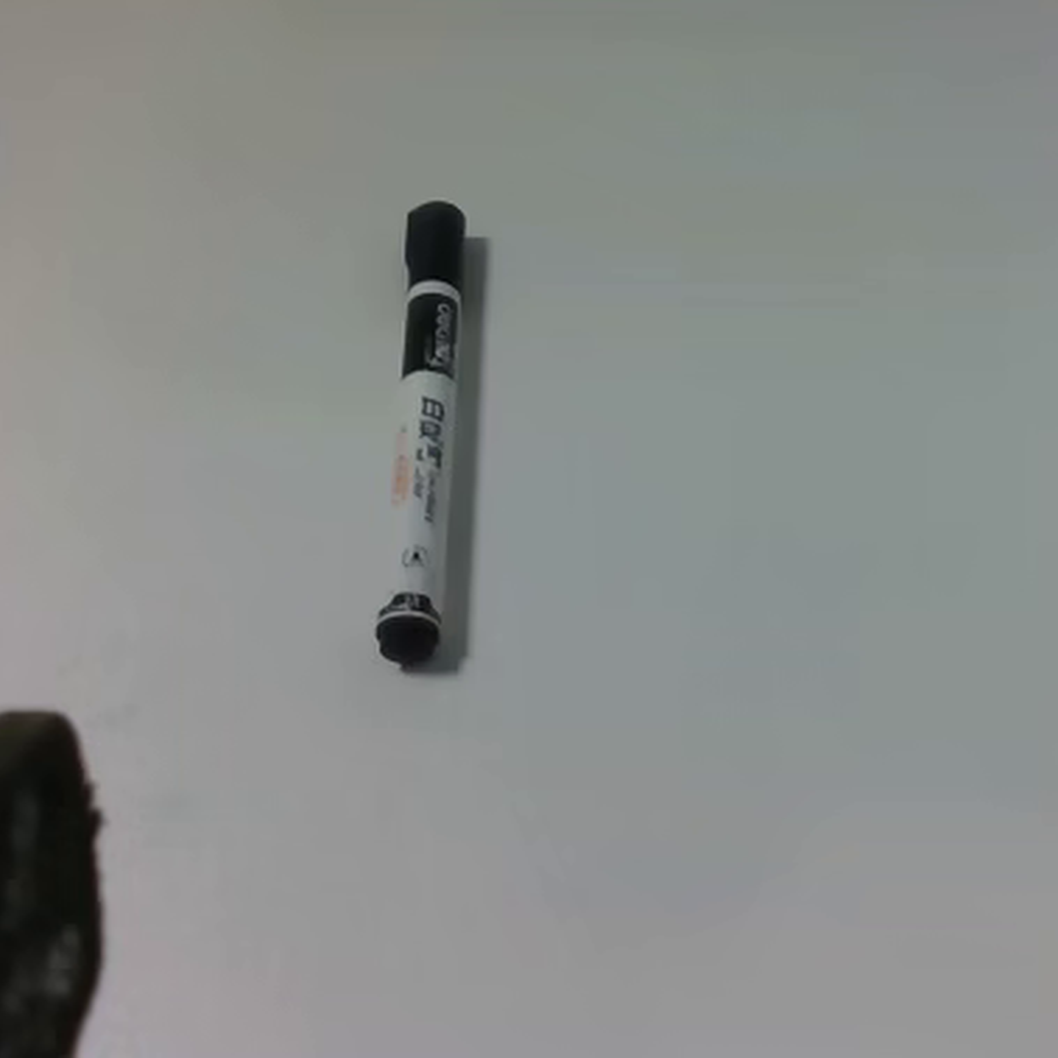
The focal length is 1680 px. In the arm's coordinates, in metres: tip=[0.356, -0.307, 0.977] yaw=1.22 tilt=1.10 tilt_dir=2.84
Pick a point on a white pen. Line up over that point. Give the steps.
White pen: pixel (422, 439)
Spot straight below the gripper: below the picture
Gap right in the picture ≈ -0.091 m
Gap up in the picture ≈ 0.217 m
Picture right, in the arm's axes = (cos(yaw), sin(yaw)) = (cos(1.22), sin(1.22)) = (0.344, 0.939)
Picture up, in the arm's axes = (-sin(yaw), cos(yaw)) = (-0.939, 0.344)
Move = gap right * picture right + gap up * picture up = -0.091 * (0.344, 0.939) + 0.217 * (-0.939, 0.344) = (-0.235, -0.011) m
New position = tip + move = (0.356, -0.307) + (-0.235, -0.011) = (0.121, -0.318) m
Length of the move = sqrt((-0.235)^2 + (-0.011)^2) = 0.235 m
Lined up before moving (within 0.02 m)? 0.235 >= 0.02, so no
